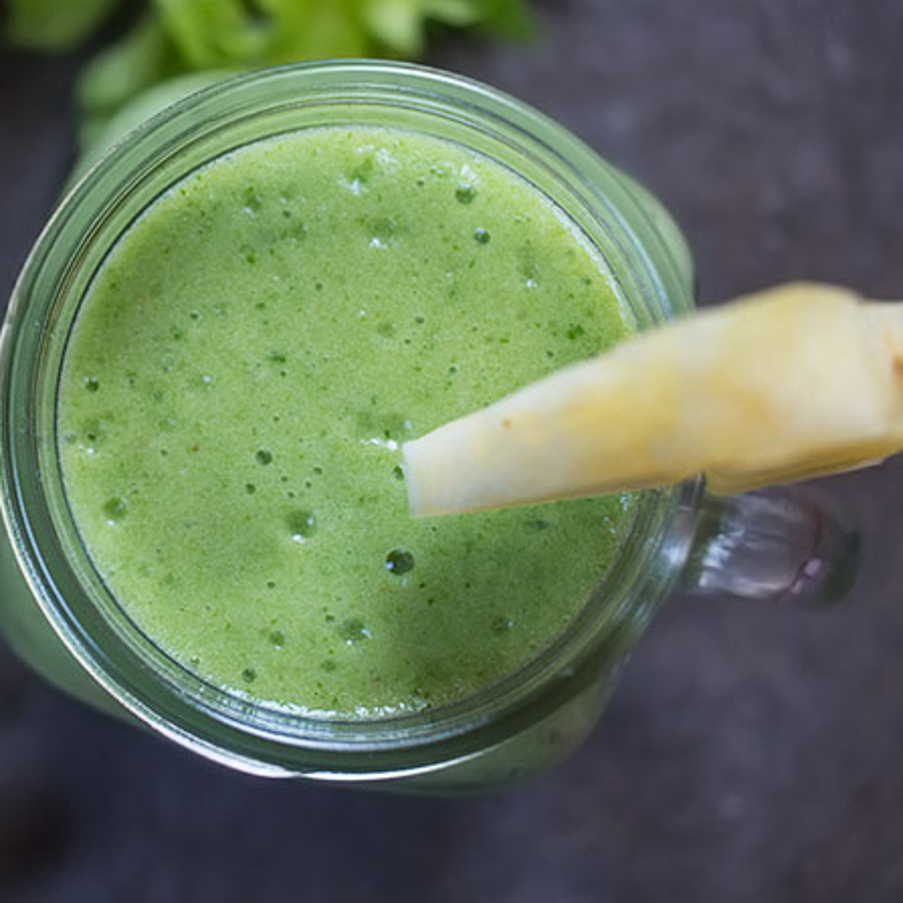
<question>Planning a pinch grasp on the green smoothie at (320, 415): how wide is it?</question>
<answer>2.6 in</answer>
<question>What gripper opening do I need for the mason jar at (439, 734)?</question>
<answer>3.2 in</answer>
<question>The mason jar at (439, 734) to the glass jar handle at (772, 546), how far?</question>
<answer>1.8 in</answer>
<question>Length of the straight line joining the pineapple wedge at (701, 405) and the green smoothie at (320, 415)?</question>
<answer>2.3 in</answer>
<question>Which is at a greater distance from the camera, the mason jar at (439, 734) or the pineapple wedge at (701, 405)?</question>
<answer>The mason jar</answer>
<question>What's the depth to the green smoothie at (320, 415)?</question>
<answer>11.5 in</answer>
